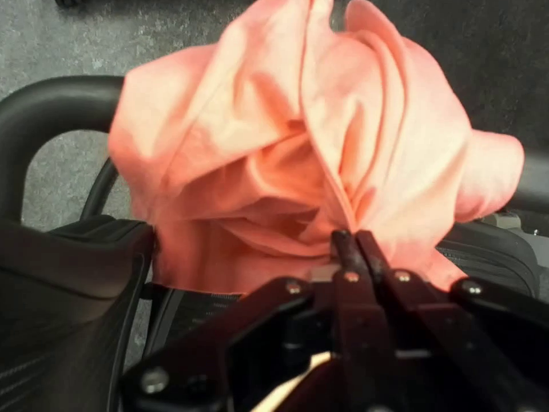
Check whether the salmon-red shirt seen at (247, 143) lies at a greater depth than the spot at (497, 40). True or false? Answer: False
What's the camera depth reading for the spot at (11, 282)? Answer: Roughly 15.1 cm
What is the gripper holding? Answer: A salmon-coloured cloth
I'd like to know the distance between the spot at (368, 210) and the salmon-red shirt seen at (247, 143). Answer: Roughly 5.4 cm
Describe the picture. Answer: A dark robotic gripper pinches a crumpled salmon-coloured piece of fabric above black objects, including a curved black bar, with a grey speckled floor below.
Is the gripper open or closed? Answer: Closed
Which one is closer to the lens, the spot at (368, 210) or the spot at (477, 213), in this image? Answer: The spot at (368, 210)
